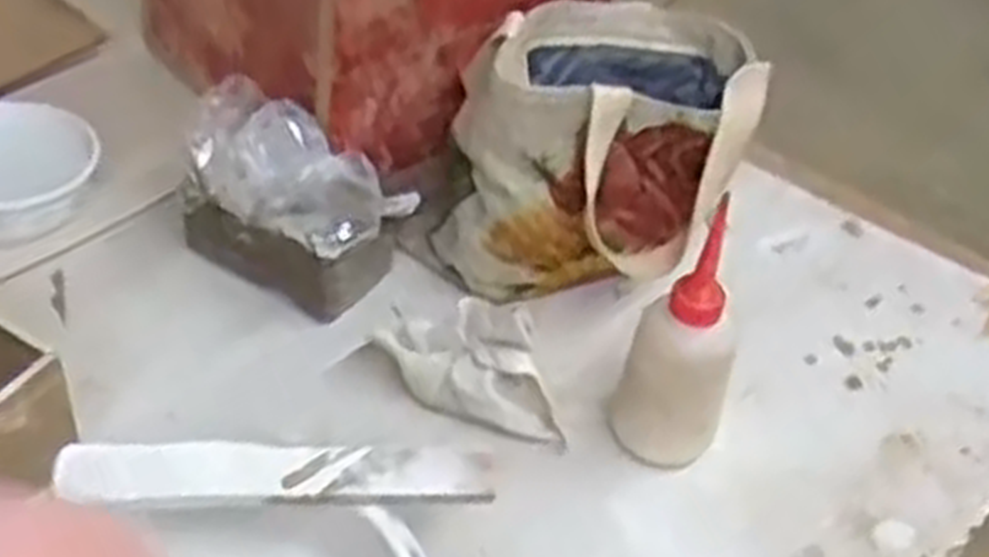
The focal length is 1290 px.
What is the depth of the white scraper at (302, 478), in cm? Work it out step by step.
Endpoints: (52, 478), (490, 467)
Real size ≈ 20.6 cm
Size in pixels = √((490 - 52)² + (478 - 467)²) = 438 px
Distance = focal length · real size / size in pixels = 1290 · 20.6 / 438 = 60.7 cm
